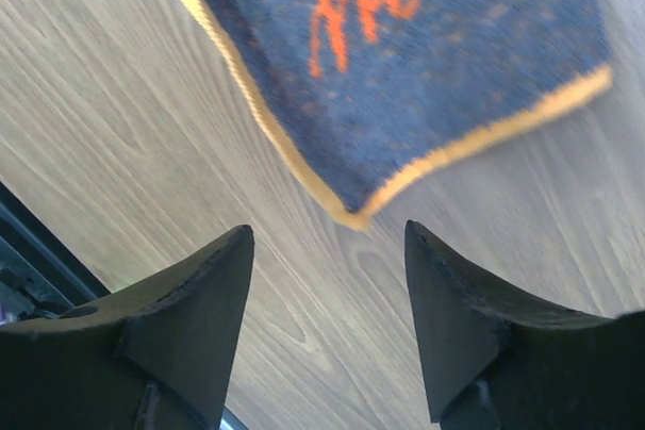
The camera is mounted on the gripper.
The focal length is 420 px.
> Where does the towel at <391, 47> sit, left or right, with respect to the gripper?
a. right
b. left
a. right
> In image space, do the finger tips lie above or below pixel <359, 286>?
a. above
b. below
a. above
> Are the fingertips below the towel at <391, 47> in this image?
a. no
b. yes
b. yes
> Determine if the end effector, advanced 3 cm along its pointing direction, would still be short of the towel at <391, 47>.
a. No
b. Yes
b. Yes
